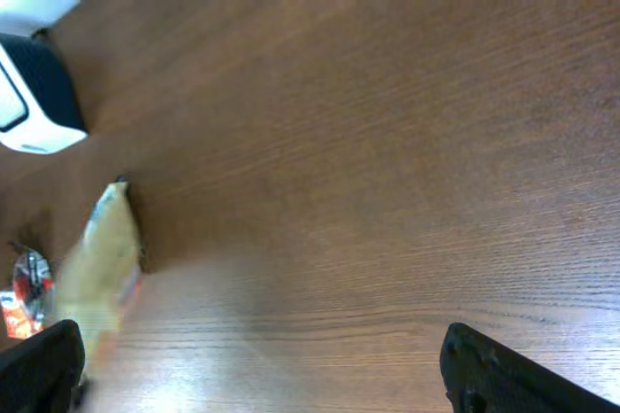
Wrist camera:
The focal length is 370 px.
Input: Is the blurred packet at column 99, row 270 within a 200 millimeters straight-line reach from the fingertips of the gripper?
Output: No
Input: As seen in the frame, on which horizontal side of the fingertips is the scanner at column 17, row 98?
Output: Left
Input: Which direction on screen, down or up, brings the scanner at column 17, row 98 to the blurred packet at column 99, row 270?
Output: Down
